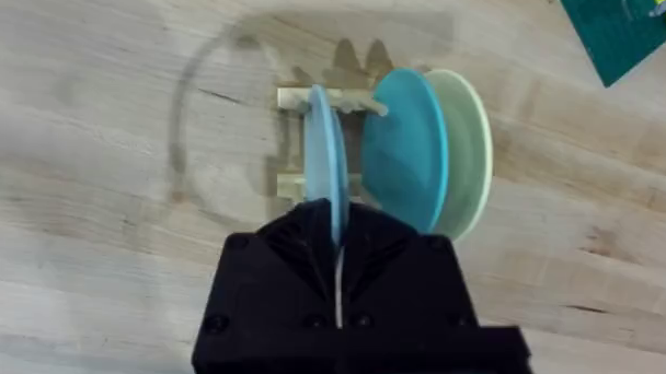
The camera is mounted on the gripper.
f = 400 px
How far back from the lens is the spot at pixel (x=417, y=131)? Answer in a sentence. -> It's 0.234 metres away.
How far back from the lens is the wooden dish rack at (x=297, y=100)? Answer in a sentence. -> It's 0.290 metres away.
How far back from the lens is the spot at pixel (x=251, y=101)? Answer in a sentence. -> It's 0.301 metres away.
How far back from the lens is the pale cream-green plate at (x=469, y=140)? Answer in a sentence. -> It's 0.223 metres away.
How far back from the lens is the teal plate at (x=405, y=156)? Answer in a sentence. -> It's 0.247 metres away.
